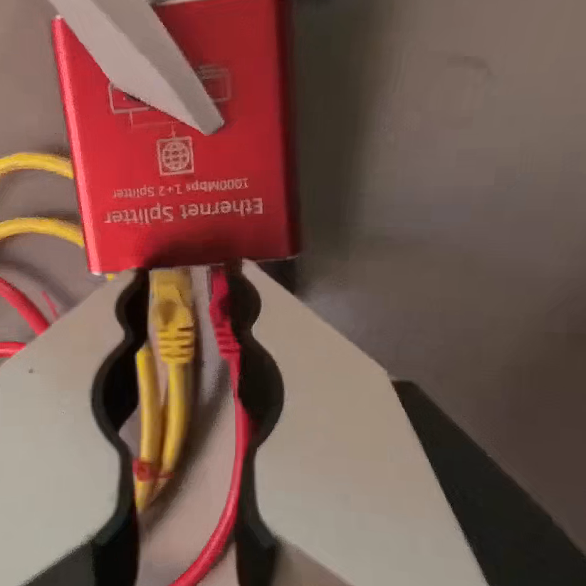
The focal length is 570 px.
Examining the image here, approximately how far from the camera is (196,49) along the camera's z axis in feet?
0.451

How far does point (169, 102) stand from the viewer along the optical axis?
134 mm

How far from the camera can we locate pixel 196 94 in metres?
0.134

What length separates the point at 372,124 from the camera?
6.49 inches

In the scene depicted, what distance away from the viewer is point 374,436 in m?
0.086

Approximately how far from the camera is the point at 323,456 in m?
0.081

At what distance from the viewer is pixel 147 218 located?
5.77 inches
